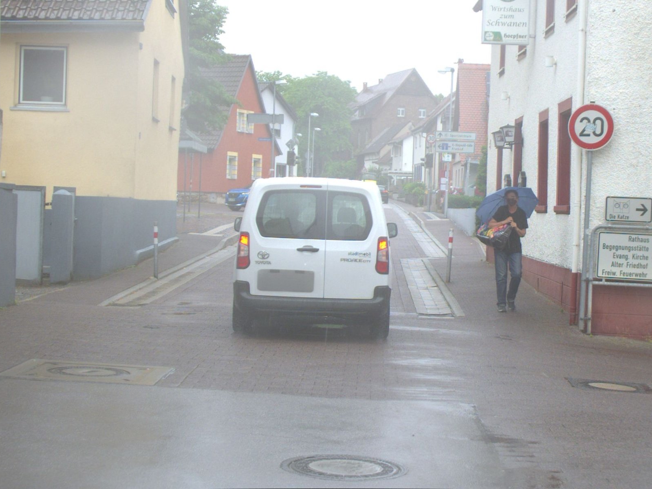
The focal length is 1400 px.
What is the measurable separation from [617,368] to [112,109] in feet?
64.2

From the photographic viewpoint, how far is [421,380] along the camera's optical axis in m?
12.6

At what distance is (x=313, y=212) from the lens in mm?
15008

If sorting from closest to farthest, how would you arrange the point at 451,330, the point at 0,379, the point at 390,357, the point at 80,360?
1. the point at 0,379
2. the point at 80,360
3. the point at 390,357
4. the point at 451,330

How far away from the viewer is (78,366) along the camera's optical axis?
40.4 feet

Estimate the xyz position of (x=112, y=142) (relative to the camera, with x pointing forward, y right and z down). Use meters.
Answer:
(26.01, -3.98, -1.90)

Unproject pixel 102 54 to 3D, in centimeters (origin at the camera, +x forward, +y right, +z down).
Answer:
(2592, -415, -350)

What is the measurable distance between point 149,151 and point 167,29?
9.43 ft

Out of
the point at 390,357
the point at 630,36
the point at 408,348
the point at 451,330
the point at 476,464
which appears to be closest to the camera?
the point at 630,36

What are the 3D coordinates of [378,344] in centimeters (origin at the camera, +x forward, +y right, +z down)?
(1556, 59, 110)

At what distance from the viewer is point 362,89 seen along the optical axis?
1501cm

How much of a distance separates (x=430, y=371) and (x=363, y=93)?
132 inches

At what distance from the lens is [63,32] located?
83.9 ft

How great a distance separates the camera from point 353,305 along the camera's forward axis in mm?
15063

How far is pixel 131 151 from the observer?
25995 millimetres

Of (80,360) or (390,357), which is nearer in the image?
(80,360)

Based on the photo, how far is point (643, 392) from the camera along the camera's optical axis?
289 inches

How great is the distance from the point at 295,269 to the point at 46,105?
12.4m

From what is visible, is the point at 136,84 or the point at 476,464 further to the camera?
the point at 136,84

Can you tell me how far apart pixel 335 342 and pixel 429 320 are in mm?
3166

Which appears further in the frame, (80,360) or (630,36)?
(80,360)

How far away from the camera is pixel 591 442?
7372 millimetres

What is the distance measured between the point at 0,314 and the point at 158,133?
36.2 ft
